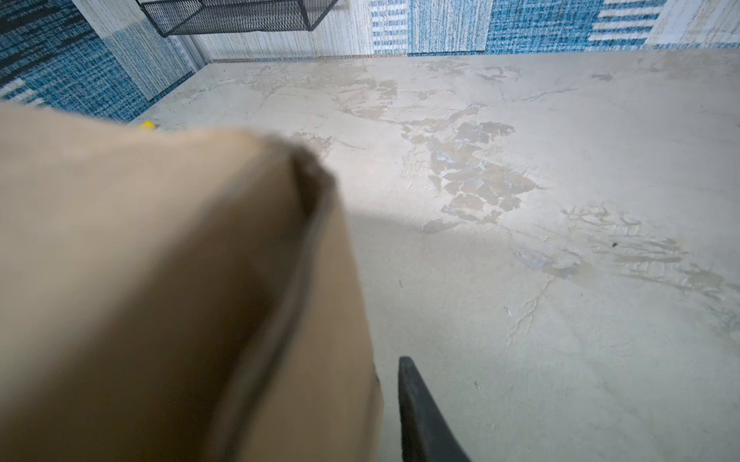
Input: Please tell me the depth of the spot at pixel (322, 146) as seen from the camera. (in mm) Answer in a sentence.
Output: From the lens, the spot at pixel (322, 146) is about 335mm away.
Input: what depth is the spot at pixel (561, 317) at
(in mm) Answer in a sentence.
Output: The camera depth at the spot at pixel (561, 317) is 177mm.
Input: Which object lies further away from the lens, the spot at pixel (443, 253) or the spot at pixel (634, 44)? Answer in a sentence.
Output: Of the spot at pixel (443, 253) and the spot at pixel (634, 44), the one sitting further away is the spot at pixel (634, 44).
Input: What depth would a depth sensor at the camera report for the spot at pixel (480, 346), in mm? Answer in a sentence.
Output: The camera's distance to the spot at pixel (480, 346) comes out to 174mm.
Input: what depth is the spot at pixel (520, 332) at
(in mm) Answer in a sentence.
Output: Seen from the camera, the spot at pixel (520, 332) lies at a depth of 175mm.
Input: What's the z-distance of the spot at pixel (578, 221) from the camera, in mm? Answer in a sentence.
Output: The spot at pixel (578, 221) has a depth from the camera of 217mm.
